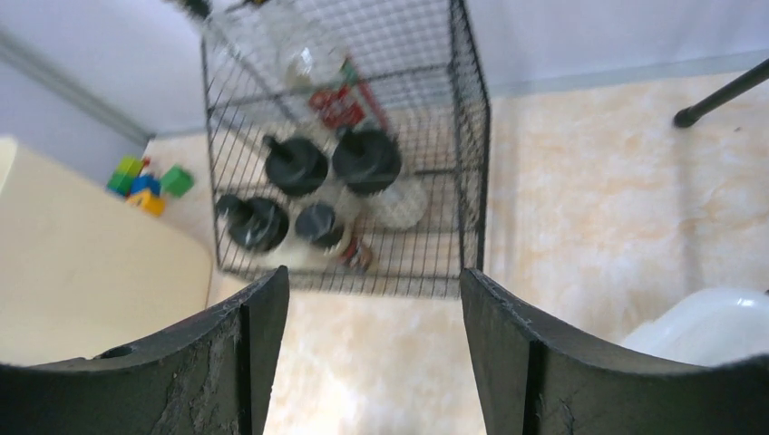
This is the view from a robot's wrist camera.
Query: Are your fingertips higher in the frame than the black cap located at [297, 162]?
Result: Nope.
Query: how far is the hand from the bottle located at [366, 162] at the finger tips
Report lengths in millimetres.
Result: About 214mm.
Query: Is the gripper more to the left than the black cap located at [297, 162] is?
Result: Nope.
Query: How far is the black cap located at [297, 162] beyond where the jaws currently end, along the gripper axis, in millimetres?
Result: About 201mm.
